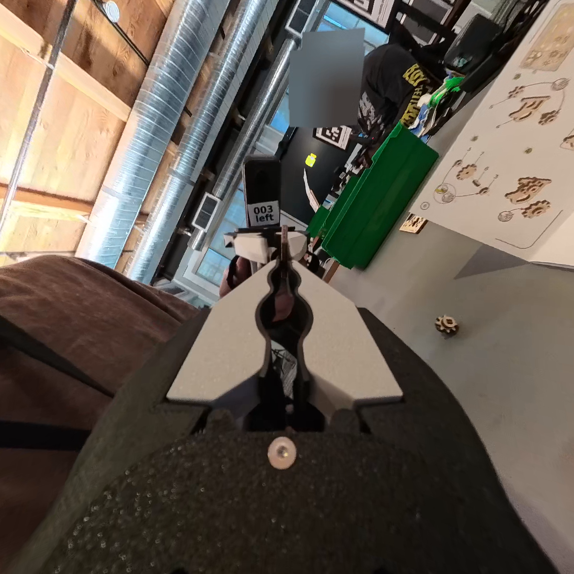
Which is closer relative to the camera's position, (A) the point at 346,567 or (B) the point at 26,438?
(A) the point at 346,567

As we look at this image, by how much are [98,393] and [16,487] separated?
7.3 cm

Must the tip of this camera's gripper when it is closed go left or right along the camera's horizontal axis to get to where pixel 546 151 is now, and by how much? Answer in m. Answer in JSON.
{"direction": "right", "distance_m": 0.175}

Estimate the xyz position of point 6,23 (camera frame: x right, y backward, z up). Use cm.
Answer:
(-181.0, -155.5, 170.0)

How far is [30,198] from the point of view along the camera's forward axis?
230.1 cm

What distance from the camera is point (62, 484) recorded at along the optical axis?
0.18 m

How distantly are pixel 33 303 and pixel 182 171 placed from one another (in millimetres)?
3624

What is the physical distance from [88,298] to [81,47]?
10.913ft

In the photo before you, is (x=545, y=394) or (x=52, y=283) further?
(x=52, y=283)

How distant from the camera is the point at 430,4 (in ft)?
5.82

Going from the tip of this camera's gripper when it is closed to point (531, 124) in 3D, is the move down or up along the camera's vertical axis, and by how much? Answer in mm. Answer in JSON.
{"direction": "up", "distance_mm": 97}

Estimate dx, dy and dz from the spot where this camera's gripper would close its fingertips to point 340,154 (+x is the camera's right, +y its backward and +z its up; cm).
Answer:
(82.2, -351.4, 200.3)

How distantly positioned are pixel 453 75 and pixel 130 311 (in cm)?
102.2

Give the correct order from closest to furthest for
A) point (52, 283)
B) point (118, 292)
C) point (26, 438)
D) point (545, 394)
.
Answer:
point (545, 394) < point (26, 438) < point (52, 283) < point (118, 292)

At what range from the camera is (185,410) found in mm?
61

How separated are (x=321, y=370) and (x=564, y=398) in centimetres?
12.7

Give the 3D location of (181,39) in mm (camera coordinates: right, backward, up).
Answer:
(-1028, -2336, 2406)

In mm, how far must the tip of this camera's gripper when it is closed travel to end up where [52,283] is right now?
312

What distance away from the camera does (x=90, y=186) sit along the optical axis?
9.716ft

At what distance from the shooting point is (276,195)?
0.29 m

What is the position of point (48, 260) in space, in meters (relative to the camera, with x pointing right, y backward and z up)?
(-0.309, -0.313, 0.034)

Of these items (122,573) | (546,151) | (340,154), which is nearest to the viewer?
(122,573)

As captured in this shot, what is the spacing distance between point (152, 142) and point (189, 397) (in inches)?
132.99

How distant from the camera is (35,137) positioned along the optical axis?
2.24 m

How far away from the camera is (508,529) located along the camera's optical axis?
4.3 centimetres

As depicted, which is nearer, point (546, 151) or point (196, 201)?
point (546, 151)

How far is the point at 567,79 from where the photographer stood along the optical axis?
15.8cm
